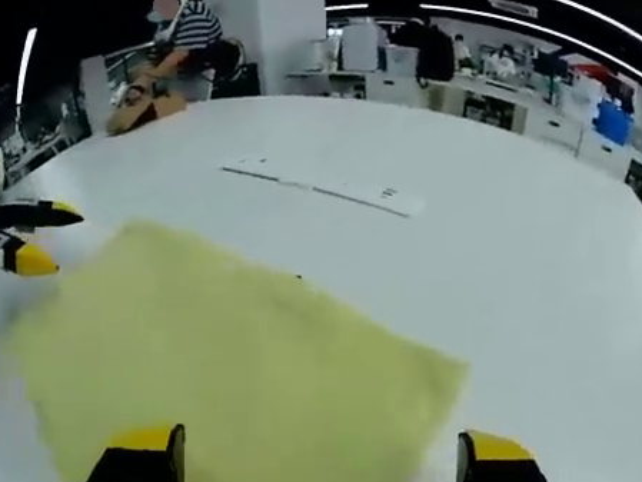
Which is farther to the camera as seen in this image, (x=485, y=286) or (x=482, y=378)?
(x=485, y=286)

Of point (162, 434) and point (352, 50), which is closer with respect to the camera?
point (162, 434)

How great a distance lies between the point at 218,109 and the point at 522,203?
3.159 feet

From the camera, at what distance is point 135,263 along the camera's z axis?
253 mm

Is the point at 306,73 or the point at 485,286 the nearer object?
the point at 485,286

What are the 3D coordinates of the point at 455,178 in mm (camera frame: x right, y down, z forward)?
(181, -91, 380)

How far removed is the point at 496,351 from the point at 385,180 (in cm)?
25.4

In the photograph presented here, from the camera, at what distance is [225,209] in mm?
332

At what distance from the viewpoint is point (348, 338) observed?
181 millimetres

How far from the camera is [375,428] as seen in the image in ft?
0.434

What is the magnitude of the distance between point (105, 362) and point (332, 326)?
165 millimetres

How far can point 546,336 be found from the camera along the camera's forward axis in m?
0.170

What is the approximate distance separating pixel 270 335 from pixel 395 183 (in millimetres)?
256

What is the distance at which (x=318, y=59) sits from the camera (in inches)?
90.10

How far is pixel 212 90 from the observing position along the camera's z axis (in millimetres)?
1322

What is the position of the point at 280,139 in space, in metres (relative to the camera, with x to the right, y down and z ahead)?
(-0.073, -0.191, 0.540)

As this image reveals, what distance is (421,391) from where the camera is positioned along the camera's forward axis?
0.489 ft

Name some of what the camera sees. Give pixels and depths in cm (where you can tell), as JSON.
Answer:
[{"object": "person", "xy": [182, 35]}, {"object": "garment", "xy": [239, 399], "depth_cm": 14.6}]
